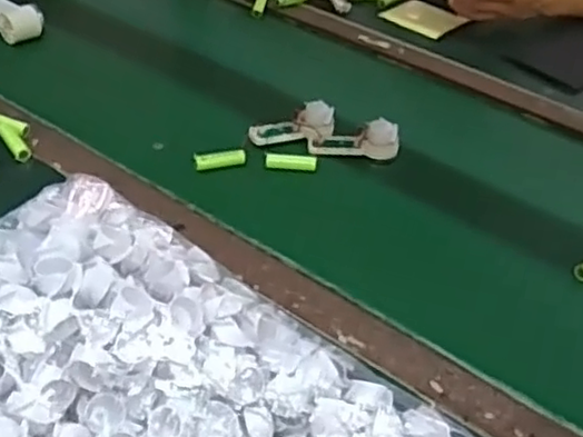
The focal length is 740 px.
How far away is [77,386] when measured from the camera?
1.465 ft

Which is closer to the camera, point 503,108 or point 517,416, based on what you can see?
point 517,416

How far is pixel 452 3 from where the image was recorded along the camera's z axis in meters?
1.047

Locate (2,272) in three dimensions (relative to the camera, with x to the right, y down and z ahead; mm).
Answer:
(-188, 35, 478)

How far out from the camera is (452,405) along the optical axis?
0.529 m

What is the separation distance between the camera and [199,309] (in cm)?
49.1

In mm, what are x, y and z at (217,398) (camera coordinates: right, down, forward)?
(-46, 112, 462)

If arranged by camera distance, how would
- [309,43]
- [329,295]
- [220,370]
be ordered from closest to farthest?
[220,370] < [329,295] < [309,43]

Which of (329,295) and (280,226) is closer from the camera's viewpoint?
(329,295)

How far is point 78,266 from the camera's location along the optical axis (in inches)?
19.05

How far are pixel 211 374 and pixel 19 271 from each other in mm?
144

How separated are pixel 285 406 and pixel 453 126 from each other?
53.6 centimetres

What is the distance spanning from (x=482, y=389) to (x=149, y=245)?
26.5cm

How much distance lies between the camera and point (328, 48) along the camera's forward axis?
3.228ft

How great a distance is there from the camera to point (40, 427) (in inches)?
17.04

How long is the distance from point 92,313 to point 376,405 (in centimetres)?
19.0

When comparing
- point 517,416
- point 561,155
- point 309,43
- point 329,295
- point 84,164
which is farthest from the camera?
point 309,43

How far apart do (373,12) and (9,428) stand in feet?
2.634

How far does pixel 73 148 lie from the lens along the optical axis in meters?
0.736

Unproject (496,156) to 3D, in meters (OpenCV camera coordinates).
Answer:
(0.244, -0.074, 0.881)

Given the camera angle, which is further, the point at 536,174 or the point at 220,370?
the point at 536,174

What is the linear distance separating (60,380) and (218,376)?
9.5 cm

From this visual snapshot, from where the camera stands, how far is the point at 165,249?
0.546 m
